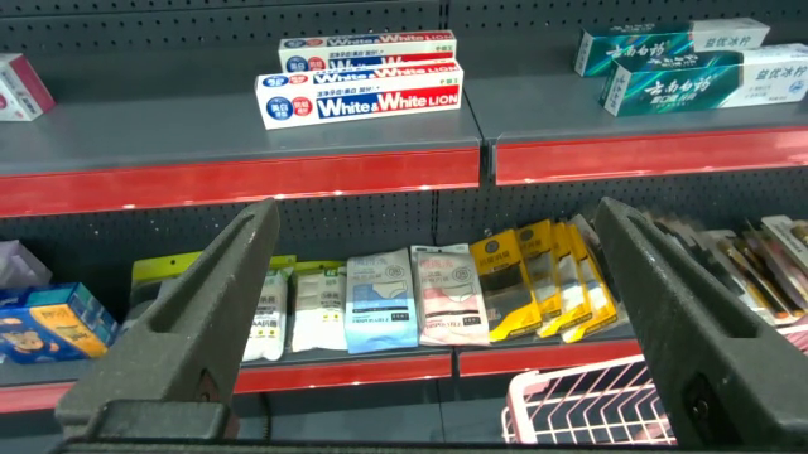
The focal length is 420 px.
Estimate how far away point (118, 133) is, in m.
0.425
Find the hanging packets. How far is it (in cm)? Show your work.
Position in the image: (378, 300)
Opposite edges: (346, 304), (412, 297)
Size in pixels = √((412 − 346)² + (304 − 297)²) = 66 px
Actual size ≈ 11.6 cm
Distance from the camera = focal length × actual size ÷ size in pixels = 420 × 11.6 ÷ 66 = 73.8 cm
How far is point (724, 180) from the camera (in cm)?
85.3
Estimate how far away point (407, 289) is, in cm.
73.9
